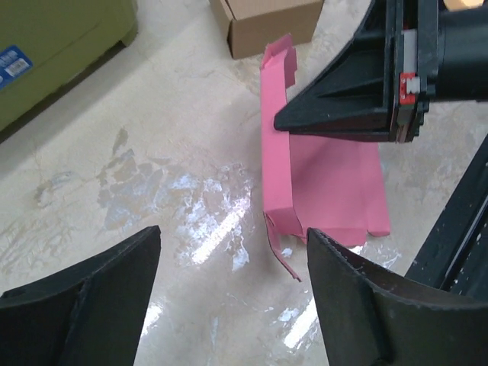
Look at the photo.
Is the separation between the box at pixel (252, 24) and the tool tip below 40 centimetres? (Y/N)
Y
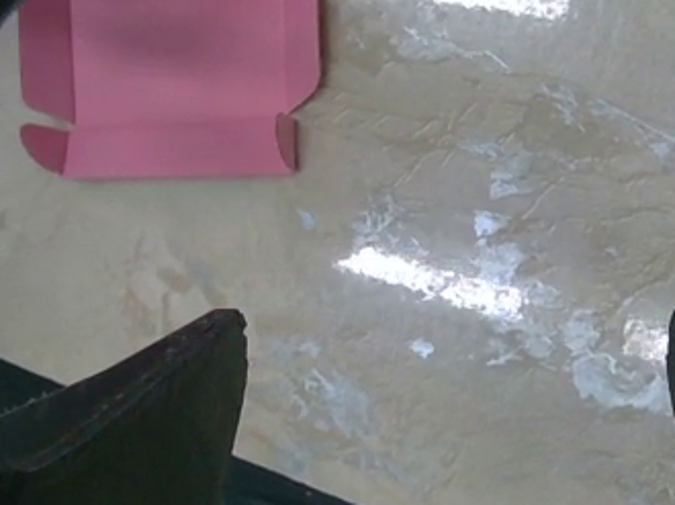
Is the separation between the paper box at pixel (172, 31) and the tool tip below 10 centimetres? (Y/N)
N
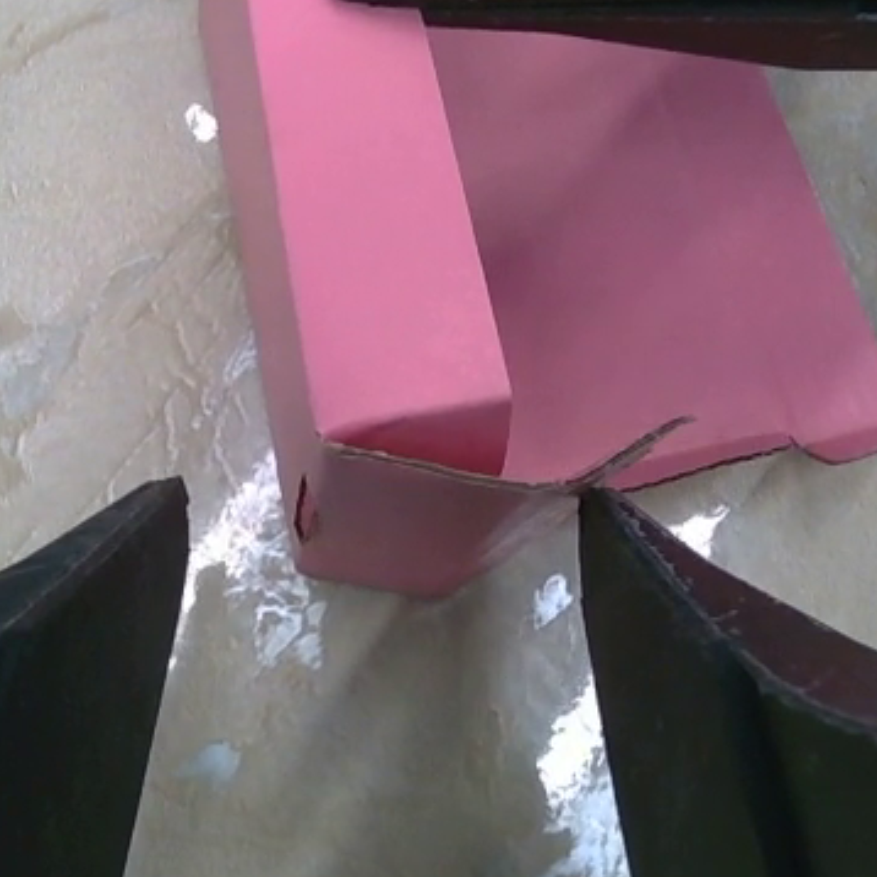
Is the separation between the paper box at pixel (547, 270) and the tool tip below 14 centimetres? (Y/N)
Y
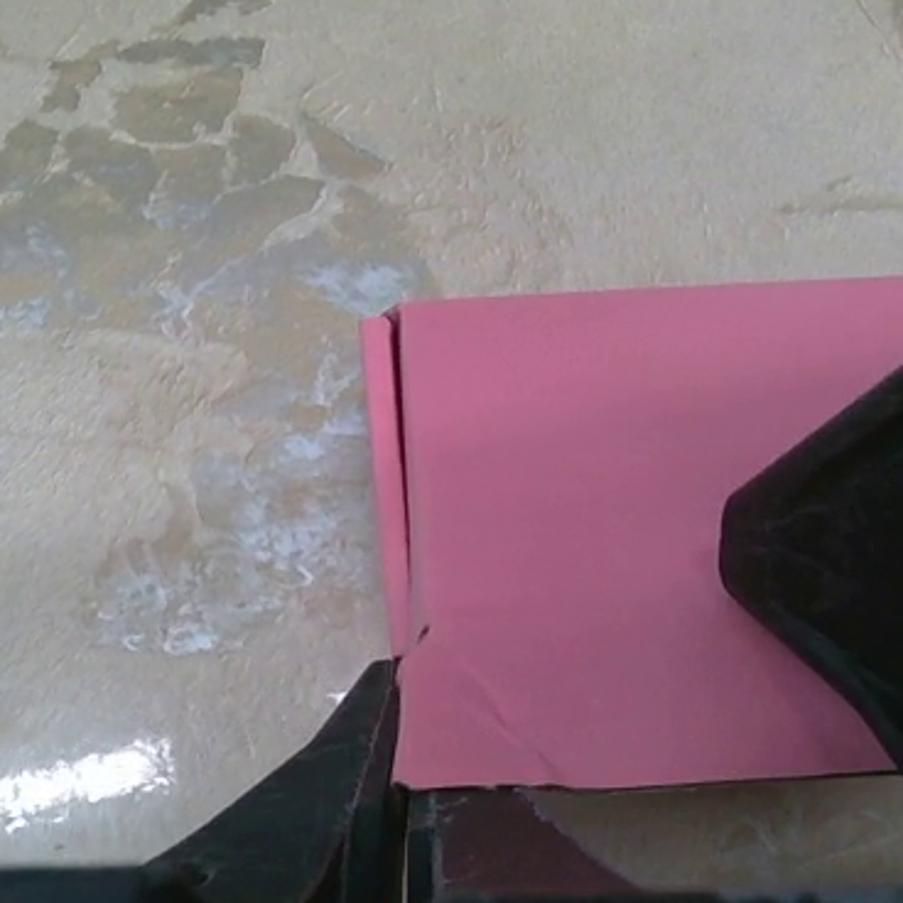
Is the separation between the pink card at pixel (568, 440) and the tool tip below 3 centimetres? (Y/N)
N
